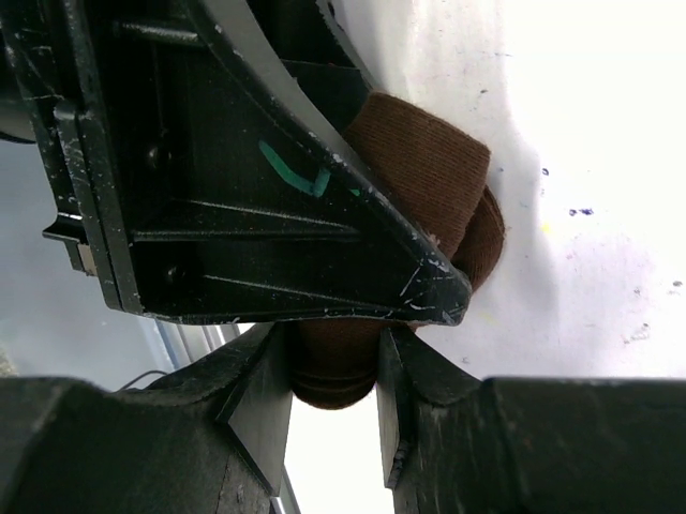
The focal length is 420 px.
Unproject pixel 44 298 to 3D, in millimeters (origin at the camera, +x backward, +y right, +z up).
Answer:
(-400, -295, -42)

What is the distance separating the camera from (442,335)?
0.561ft

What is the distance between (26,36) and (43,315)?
43.8cm

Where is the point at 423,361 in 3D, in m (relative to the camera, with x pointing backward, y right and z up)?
(-0.088, 0.015, -0.022)

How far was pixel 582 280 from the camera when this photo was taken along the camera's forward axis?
13.4cm

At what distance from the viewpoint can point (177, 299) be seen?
10.5cm

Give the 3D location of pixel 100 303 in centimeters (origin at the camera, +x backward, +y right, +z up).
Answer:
(-33.3, -20.1, -3.9)

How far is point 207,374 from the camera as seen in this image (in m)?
0.079

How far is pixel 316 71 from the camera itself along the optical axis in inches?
5.14

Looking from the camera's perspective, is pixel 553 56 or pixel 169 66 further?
pixel 553 56

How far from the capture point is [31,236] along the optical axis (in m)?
0.355

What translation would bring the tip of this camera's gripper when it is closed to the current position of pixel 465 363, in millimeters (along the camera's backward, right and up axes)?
(-21, 52, -26)

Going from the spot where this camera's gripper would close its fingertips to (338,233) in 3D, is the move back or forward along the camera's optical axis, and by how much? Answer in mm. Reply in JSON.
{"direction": "back", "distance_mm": 53}

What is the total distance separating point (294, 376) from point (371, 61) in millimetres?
110

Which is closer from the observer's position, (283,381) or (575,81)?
(283,381)

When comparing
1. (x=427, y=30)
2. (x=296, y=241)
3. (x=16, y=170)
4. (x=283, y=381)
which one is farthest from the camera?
(x=16, y=170)

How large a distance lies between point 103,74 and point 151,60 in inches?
0.45

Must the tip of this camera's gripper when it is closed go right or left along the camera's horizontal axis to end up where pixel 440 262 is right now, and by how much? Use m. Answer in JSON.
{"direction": "right", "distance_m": 0.026}

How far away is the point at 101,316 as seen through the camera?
34.2cm

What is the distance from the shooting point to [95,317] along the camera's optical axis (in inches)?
13.72

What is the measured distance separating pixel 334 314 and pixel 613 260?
8.7 cm

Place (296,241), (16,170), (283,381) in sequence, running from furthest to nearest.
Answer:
1. (16,170)
2. (296,241)
3. (283,381)

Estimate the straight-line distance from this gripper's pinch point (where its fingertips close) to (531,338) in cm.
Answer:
7.1

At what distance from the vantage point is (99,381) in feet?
1.349

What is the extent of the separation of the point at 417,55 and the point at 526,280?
8.3 cm

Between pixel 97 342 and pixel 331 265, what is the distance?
355mm

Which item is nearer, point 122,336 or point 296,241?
point 296,241
